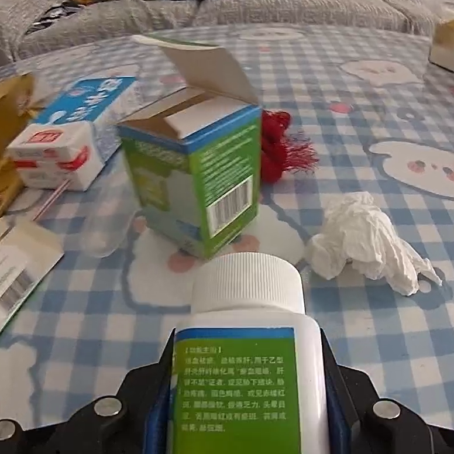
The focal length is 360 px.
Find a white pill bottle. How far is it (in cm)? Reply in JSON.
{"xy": [247, 426], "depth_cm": 7.4}
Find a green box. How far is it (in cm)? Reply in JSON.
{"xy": [191, 148], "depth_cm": 14.2}
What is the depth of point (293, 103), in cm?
31.7
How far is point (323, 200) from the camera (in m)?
0.228
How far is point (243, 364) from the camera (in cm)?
8.3
